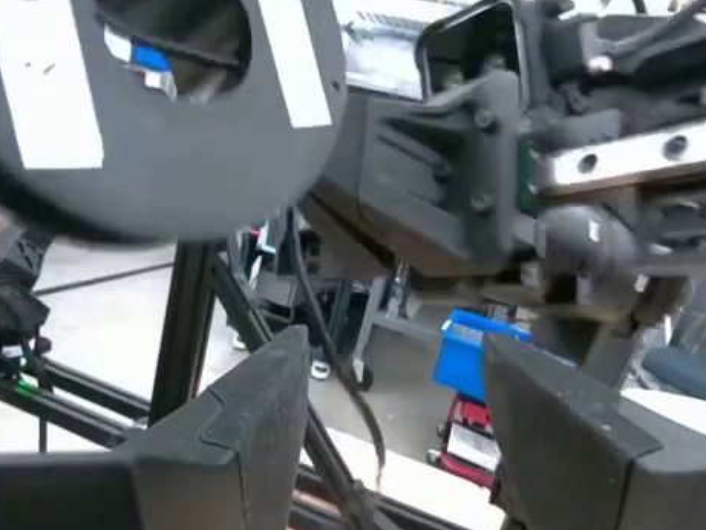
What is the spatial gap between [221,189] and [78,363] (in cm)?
230.6

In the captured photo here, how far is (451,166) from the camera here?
14.2cm

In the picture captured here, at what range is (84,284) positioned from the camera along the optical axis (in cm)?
288.2

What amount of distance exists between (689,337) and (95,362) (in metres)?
2.82

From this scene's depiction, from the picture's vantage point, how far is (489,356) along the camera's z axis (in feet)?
0.32

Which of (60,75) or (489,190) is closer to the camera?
(60,75)

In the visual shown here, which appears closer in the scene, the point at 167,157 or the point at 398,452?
the point at 167,157

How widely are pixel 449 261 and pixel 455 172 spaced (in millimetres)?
25

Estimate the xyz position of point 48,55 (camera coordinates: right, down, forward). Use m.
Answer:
(-0.038, -0.026, 0.062)

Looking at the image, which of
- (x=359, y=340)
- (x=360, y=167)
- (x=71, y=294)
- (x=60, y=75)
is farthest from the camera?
(x=71, y=294)

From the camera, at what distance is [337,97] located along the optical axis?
0.10m

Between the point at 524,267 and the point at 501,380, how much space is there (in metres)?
0.08

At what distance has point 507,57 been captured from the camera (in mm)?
175

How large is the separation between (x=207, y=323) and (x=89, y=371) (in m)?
1.85

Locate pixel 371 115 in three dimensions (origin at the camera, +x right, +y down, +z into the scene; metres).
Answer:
(0.005, -0.040, 0.132)

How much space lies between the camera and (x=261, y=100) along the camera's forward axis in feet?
0.27

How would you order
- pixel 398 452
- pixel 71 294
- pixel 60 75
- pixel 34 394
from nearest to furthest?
pixel 60 75 → pixel 34 394 → pixel 398 452 → pixel 71 294

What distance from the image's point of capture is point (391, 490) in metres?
0.55

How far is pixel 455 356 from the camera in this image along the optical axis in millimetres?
1836

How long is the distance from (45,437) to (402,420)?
1744 millimetres

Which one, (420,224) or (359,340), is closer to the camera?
(420,224)

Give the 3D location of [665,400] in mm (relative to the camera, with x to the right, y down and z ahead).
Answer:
(945, 410, 1491)

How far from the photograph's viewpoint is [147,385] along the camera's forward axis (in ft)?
6.62
